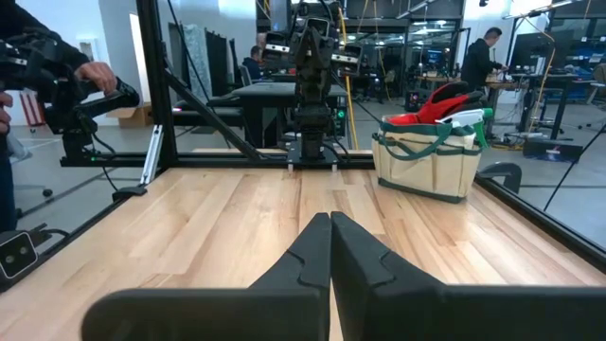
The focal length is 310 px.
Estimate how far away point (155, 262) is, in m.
0.402
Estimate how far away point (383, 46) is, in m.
5.529
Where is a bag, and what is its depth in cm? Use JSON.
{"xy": [426, 152], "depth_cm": 55.6}
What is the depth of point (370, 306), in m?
0.062
